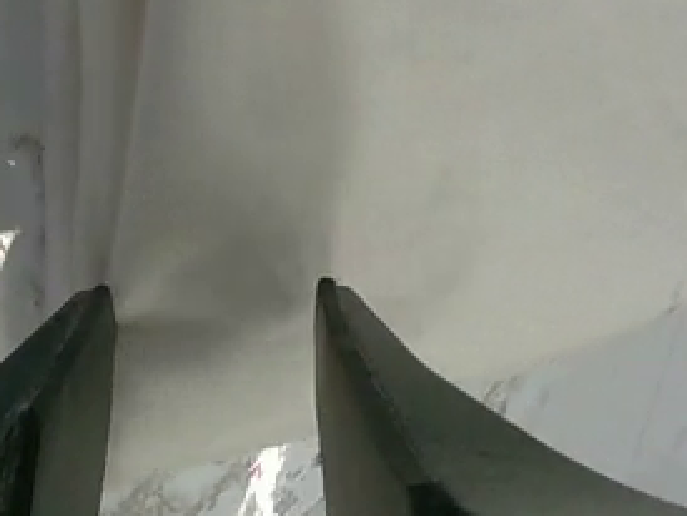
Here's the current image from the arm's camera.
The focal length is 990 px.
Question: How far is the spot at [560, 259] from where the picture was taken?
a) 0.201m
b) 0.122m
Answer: a)

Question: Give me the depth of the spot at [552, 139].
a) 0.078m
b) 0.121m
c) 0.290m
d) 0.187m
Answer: d)

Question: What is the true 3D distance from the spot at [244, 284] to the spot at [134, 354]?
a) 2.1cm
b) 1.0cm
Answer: a)

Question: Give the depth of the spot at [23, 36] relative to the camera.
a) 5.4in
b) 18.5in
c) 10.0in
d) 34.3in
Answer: a)

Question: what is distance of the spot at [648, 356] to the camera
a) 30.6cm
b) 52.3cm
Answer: a)

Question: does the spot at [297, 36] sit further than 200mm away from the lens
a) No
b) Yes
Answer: a)

